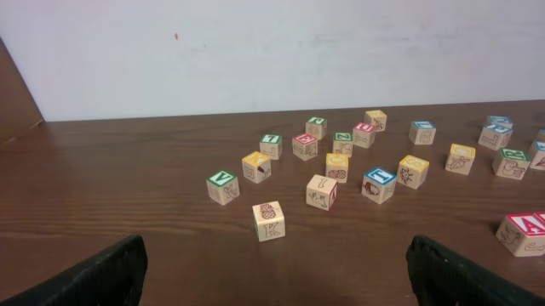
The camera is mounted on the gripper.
Input: Which way must you shift to be aligned with the block: left or right?
Output: right
Input: Guess how far the block is from the lens.
Output: 26.5 cm
